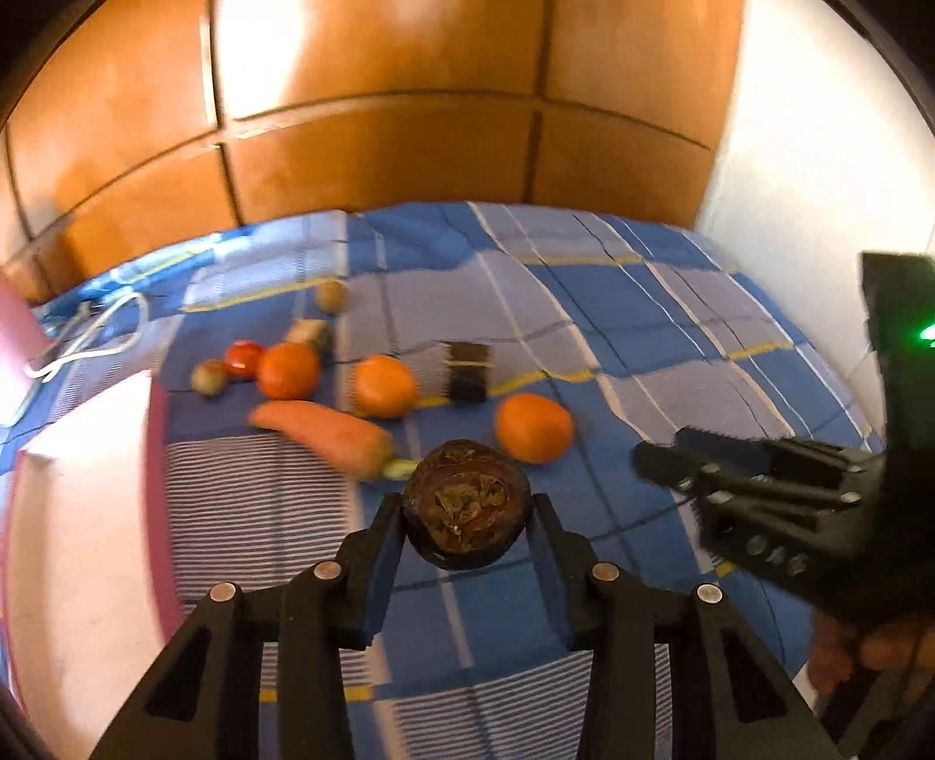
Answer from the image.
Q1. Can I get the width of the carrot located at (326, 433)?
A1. 2.6 cm

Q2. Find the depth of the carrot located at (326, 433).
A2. 17.5 cm

